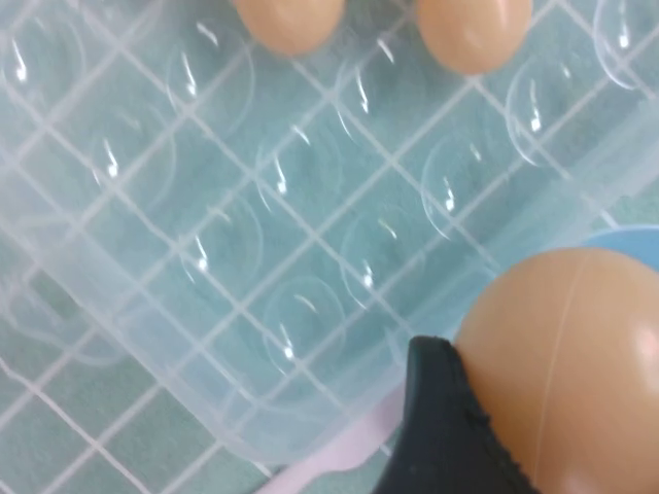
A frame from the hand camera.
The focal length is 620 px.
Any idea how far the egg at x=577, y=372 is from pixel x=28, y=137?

Close to 26.1 cm.

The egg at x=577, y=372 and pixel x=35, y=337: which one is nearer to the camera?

The egg at x=577, y=372, it seems.

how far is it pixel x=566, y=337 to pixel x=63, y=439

~26.6 cm

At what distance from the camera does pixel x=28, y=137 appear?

28.2 cm, roughly.

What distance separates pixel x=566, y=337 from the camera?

Around 10.5 cm.

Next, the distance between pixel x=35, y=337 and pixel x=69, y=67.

Around 12.4 cm.

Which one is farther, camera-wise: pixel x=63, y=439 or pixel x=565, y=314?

My answer is pixel x=63, y=439.

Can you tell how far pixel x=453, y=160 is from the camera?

About 27.4 cm from the camera.

